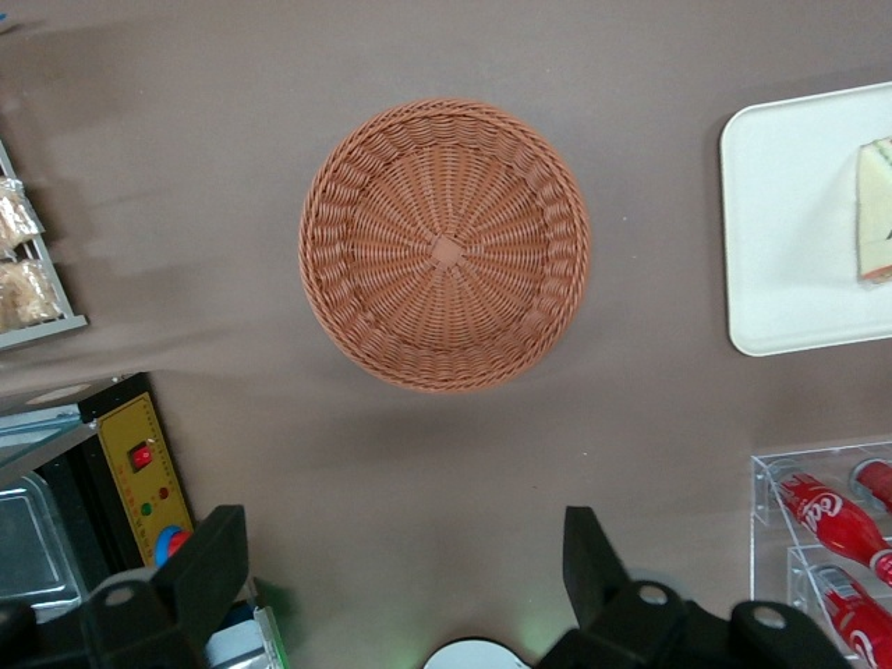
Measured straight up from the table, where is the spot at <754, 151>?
0.0 cm

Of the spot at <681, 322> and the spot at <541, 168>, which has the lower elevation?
the spot at <681, 322>

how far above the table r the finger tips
45.5 cm

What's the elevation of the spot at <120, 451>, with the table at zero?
9.2 cm

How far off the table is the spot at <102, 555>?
13.4 cm

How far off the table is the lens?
60.2 cm

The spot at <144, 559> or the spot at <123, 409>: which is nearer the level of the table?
the spot at <123, 409>

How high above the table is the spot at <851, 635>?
15.1 cm

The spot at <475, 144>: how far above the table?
1.9 cm

